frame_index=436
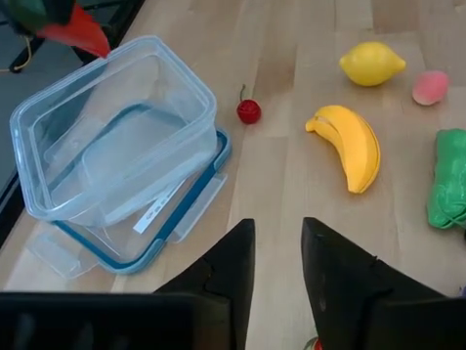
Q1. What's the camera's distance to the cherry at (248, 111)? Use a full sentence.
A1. By my estimate, the cherry at (248, 111) is 334 mm from the camera.

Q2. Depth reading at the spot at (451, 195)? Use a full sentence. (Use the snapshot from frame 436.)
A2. The camera's distance to the spot at (451, 195) comes out to 220 mm.

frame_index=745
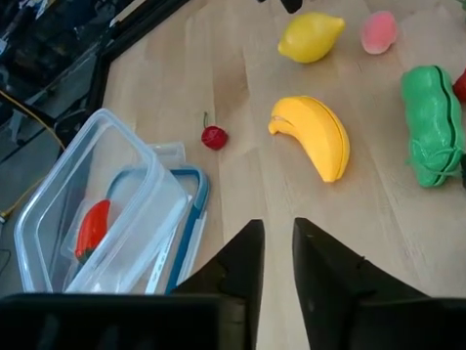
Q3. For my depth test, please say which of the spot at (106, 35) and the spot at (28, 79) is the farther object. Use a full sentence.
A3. Depth comparison of the spot at (106, 35) and the spot at (28, 79): the farther is the spot at (28, 79).

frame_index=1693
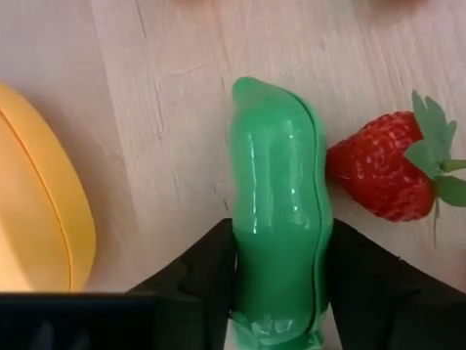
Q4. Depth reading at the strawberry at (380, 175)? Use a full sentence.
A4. The camera depth at the strawberry at (380, 175) is 78 mm.

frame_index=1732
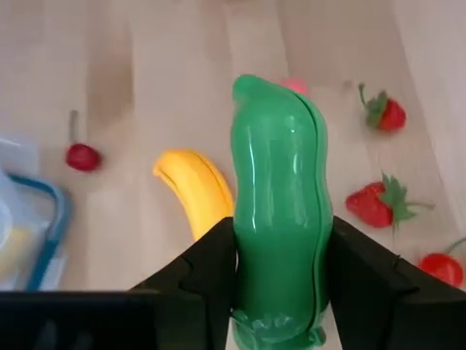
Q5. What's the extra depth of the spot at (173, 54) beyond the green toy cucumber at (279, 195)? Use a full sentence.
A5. Seen from the camera, the spot at (173, 54) lies further off than the green toy cucumber at (279, 195) by about 214 mm.

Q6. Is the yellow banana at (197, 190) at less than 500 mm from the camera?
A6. Yes.

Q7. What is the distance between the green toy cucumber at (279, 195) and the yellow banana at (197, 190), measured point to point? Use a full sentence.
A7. The straight-line distance between the green toy cucumber at (279, 195) and the yellow banana at (197, 190) is 149 mm.

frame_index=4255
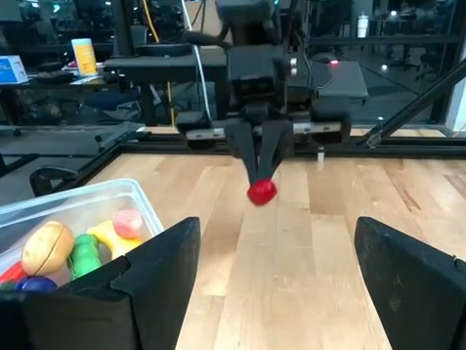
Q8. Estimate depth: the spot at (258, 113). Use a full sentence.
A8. The spot at (258, 113) appears at a camera distance of 332 mm.

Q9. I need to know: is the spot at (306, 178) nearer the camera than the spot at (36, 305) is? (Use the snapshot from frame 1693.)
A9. No.

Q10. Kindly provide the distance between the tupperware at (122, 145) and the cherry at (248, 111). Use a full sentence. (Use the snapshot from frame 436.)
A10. The vector from the tupperware at (122, 145) to the cherry at (248, 111) has a length of 148 mm.

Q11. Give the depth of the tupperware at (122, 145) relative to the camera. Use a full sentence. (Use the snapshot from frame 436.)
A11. The range from the camera to the tupperware at (122, 145) is 365 mm.

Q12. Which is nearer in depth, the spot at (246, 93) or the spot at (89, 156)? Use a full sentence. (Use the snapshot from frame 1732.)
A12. Between the spot at (89, 156) and the spot at (246, 93), the nearer to the camera turns out to be the spot at (246, 93).

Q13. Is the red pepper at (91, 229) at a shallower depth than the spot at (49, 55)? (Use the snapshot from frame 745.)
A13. Yes.

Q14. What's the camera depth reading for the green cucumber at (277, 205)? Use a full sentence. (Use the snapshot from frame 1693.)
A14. The image puts the green cucumber at (277, 205) at a depth of 83 mm.

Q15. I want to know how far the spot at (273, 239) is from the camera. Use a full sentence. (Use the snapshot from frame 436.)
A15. In camera coordinates, the spot at (273, 239) has a depth of 261 mm.

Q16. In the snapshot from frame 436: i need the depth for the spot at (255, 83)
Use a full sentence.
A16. The camera's distance to the spot at (255, 83) comes out to 380 mm.

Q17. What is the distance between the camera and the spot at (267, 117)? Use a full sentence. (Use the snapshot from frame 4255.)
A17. The camera's distance to the spot at (267, 117) comes out to 334 mm.

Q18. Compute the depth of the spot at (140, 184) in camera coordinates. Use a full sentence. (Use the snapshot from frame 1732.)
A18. The spot at (140, 184) appears at a camera distance of 270 mm.

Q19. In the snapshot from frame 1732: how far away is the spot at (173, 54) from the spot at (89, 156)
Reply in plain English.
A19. Straight-line distance, the spot at (89, 156) to the spot at (173, 54): 118 mm.

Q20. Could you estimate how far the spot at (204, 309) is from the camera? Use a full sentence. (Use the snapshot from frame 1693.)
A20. The estimated depth of the spot at (204, 309) from the camera is 62 mm.

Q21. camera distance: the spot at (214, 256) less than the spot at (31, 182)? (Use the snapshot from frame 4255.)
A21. Yes.

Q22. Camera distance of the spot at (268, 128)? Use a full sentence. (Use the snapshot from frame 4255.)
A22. The camera depth at the spot at (268, 128) is 325 mm.

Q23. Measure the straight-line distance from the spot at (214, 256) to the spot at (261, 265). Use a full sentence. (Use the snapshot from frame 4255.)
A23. The real-world distance between the spot at (214, 256) and the spot at (261, 265) is approximately 57 mm.

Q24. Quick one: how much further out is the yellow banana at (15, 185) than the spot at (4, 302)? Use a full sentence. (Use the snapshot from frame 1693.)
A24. The distance from the camera to the yellow banana at (15, 185) exceeds that to the spot at (4, 302) by 51 mm.

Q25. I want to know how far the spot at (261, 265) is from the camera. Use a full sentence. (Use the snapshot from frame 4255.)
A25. The camera's distance to the spot at (261, 265) comes out to 357 mm.

